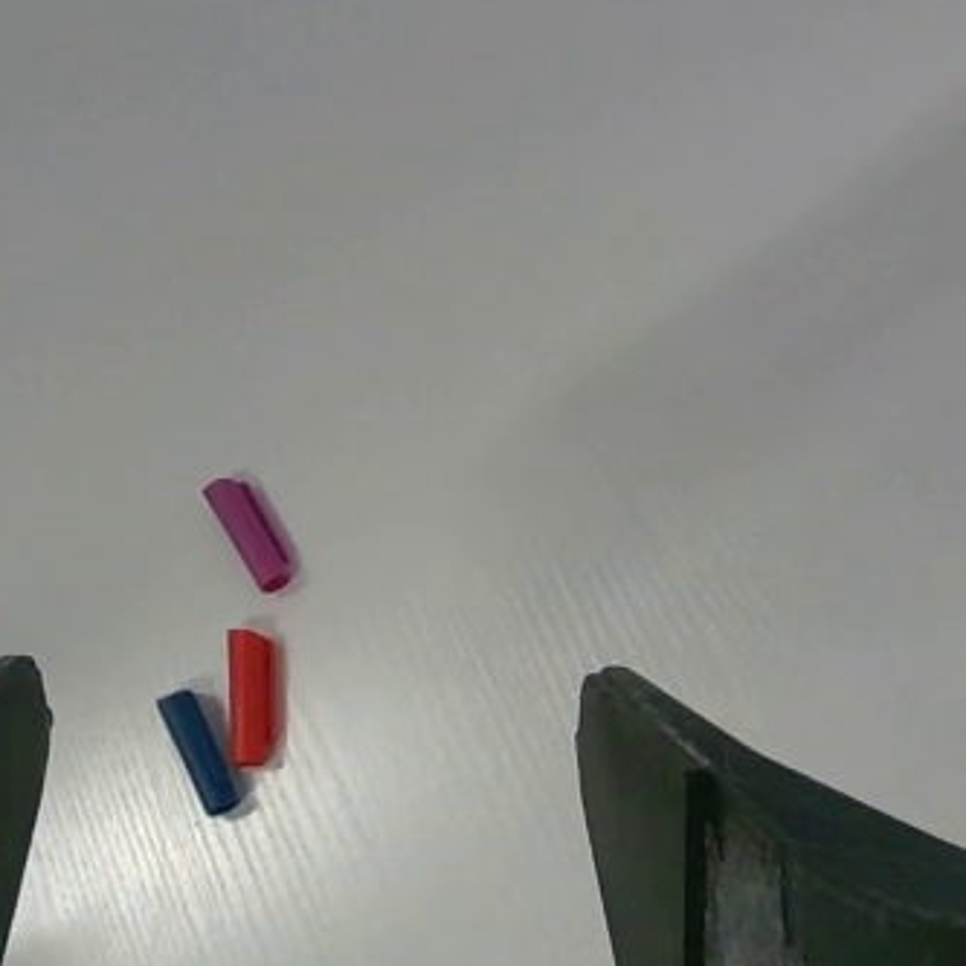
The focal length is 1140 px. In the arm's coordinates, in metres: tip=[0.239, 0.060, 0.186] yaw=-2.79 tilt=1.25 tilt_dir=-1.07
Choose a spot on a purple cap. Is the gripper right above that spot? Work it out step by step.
Purple cap: pixel (233, 500)
Spot straight below the gripper: (606, 818)
Gap right in the image ≈ -0.110 m
Gap up in the image ≈ 0.103 m
Image right, in the arm's axes = (cos(yaw), sin(yaw)) = (cos(-2.79), sin(-2.79)) = (-0.939, -0.344)
Image up, in the arm's axes = (-sin(yaw), cos(yaw)) = (0.344, -0.939)
Move = gap right × image right + gap up × image up = -0.110 × (-0.939, -0.344) + 0.103 × (0.344, -0.939) = (0.139, -0.059) m
Target = tip + move = (0.239, 0.060) + (0.139, -0.059) = (0.378, 0.001) m
Distance to move = √(0.139² + (-0.059)²) = 0.151 m
Lined up (within 0.02 m)? 0.151 ≥ 0.02, so no
